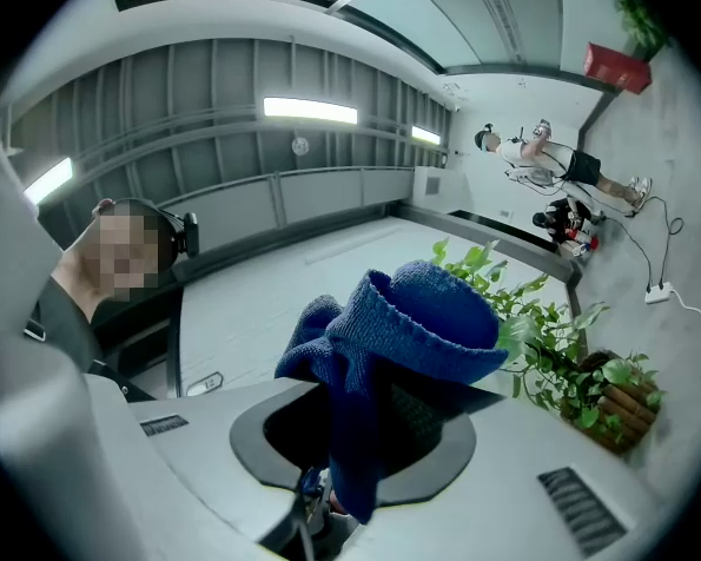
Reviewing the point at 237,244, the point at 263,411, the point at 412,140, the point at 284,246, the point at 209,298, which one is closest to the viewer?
the point at 263,411

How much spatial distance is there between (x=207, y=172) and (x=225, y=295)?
1.359 meters

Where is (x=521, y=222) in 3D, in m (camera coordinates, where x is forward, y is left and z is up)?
(3.208, -4.195, 1.431)

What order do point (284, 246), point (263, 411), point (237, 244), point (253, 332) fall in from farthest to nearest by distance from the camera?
point (284, 246) > point (237, 244) > point (253, 332) > point (263, 411)

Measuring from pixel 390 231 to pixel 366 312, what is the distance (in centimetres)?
283.9

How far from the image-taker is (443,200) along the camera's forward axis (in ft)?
11.981

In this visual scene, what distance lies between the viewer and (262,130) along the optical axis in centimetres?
157.5

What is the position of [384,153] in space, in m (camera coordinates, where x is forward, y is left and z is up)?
(2.878, -0.623, 2.378)

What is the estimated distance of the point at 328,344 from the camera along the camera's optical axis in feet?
0.305

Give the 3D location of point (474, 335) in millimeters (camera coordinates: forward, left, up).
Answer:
(81, -66, -30)

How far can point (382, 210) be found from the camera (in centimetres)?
338.0

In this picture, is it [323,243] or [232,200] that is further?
[323,243]

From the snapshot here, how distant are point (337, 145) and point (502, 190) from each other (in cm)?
407.0

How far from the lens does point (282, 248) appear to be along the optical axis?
2.423 m

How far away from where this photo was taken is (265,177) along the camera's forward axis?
1.652 metres

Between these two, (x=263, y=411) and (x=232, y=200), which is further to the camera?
(x=232, y=200)

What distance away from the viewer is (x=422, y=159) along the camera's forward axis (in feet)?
11.259

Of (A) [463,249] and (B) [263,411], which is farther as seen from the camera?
(A) [463,249]

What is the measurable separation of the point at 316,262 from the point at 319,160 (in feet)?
4.912

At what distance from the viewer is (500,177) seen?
317.6 cm

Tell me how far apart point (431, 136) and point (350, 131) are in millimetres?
2380

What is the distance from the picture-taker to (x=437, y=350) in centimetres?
7.2

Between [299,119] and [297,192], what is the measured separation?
3.174 feet
